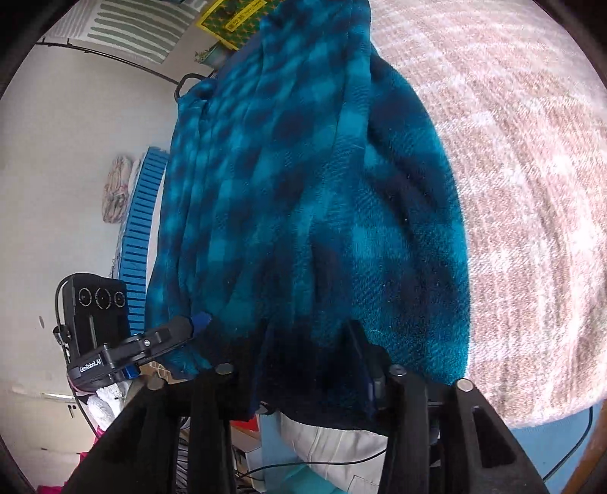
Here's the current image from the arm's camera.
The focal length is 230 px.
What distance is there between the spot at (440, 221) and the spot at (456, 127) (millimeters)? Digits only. 60
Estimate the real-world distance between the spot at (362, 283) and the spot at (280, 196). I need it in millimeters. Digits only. 85
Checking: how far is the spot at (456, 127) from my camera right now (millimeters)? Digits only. 91
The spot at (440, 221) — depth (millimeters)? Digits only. 89
